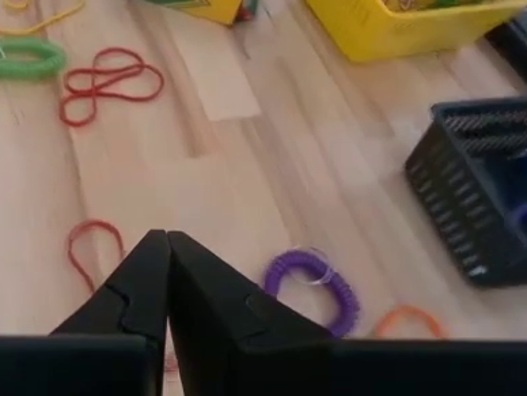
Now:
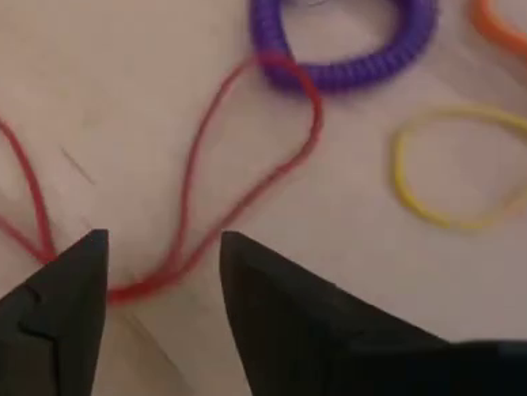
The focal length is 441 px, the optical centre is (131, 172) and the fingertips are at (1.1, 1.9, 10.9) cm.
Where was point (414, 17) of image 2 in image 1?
[344, 318]
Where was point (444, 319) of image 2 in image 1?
out of view
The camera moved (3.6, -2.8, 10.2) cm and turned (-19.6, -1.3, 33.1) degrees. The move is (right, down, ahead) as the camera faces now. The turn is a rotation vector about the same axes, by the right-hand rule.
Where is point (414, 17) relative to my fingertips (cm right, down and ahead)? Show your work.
In image 1: (344, 318)
Lens distortion: small
With the camera's turn undone = (344, 318) rotated by (19.6, 1.3, -33.1) degrees = (358, 29)
Disparity in x = 358 − 414 = -56 px
Pixels from centre = 358 − 131 = 227 px
Depth = (focal length × move right − pixels from centre × move ahead) ÷ disparity = (441 × 3.6 − 227 × 10.2) ÷ (-56) = (1587.6 − 2315.4) ÷ (-56) = -727.8 ÷ (-56) = 13.0 cm
Right of the camera ≈ 8.5 cm
Down from the camera ≈ -4.6 cm
Offset = (right, down, depth) − fingertips = (8.5, -4.6, 13.0) − (1.1, 1.9, 10.9) = (7.4, -6.5, 2.1) cm
Between the fingers? no
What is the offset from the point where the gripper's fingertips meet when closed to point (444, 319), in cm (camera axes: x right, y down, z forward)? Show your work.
In image 1: out of view, so can't triangulate
Estimated depth ≈ 11.3 cm
Right of the camera = (x − centre x) × depth ÷ focal length = (444 − 131) × 11.3 ÷ 441 = 8.0 cm
Down from the camera = (y − centre y) × depth ÷ focal length = (319 − 172) × 11.3 ÷ 441 = 3.8 cm
Offset = (right, down, depth) − fingertips = (8.0, 3.8, 11.3) − (1.1, 1.9, 10.9) = (6.9, 1.9, 0.4) cm
Between the fingers? no
